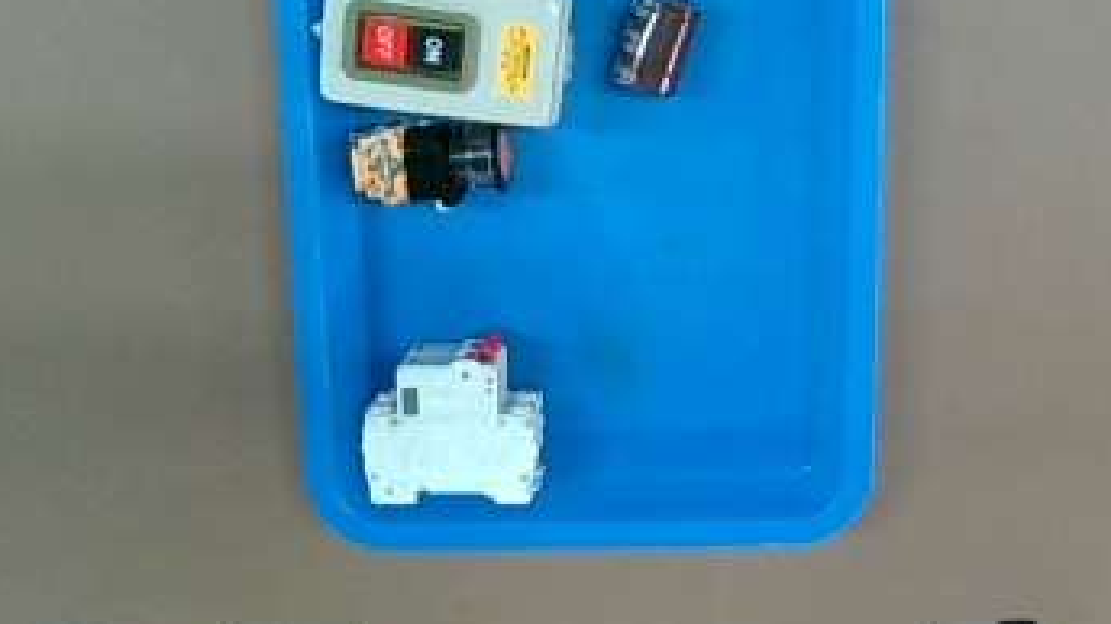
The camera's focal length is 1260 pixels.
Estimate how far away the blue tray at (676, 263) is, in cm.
55.5
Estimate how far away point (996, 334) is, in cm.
60.5
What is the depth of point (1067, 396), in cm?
61.3
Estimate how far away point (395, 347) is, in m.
0.60
